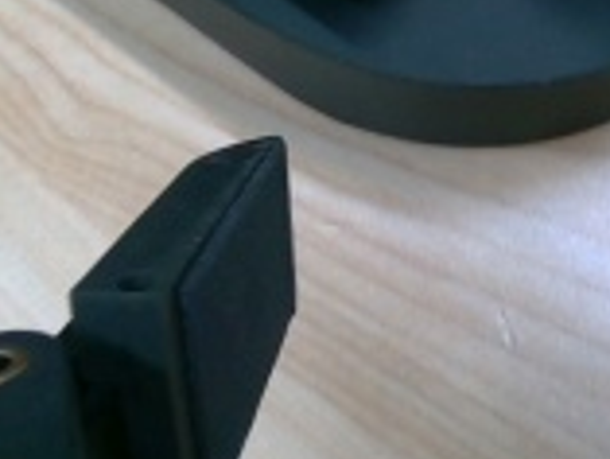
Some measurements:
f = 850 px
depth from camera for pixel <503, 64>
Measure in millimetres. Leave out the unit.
185

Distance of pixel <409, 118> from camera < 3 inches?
No.

